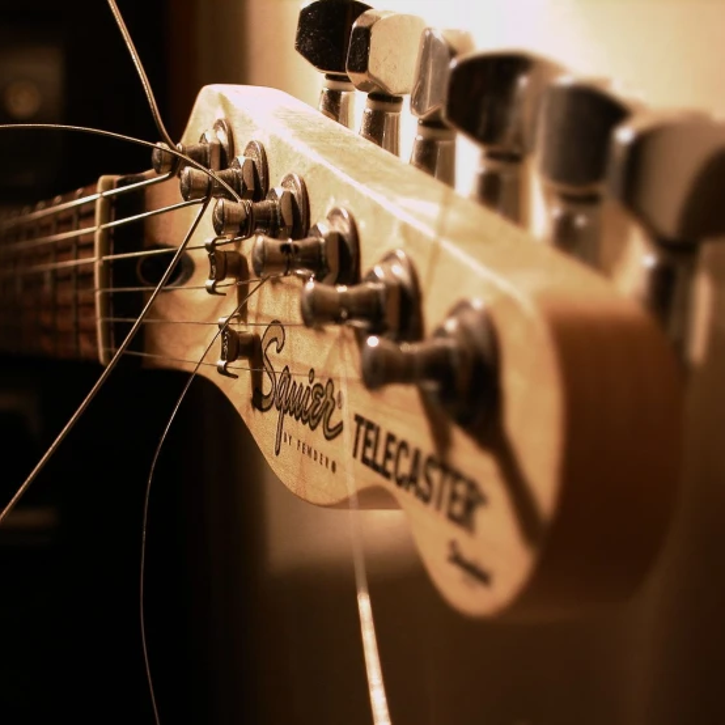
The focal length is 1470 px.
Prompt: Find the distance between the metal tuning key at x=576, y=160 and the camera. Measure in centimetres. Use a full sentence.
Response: In this image, the depth of the metal tuning key at x=576, y=160 is roughly 21 centimetres.

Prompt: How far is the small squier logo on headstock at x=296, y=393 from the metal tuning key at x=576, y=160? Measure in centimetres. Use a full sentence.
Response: The distance from the small squier logo on headstock at x=296, y=393 to the metal tuning key at x=576, y=160 is 9 centimetres.

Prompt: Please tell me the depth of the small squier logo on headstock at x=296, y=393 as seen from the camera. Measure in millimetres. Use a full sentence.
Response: Relative to the camera, the small squier logo on headstock at x=296, y=393 sits at a depth of 288 millimetres.

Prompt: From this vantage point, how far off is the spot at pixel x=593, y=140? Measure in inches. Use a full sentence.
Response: The spot at pixel x=593, y=140 has a depth from the camera of 8 inches.

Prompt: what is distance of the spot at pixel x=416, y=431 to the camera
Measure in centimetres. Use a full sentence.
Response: Looking through the camera, the spot at pixel x=416, y=431 is about 23 centimetres away.

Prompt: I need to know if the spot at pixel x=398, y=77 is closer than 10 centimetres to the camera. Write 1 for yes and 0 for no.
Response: 0

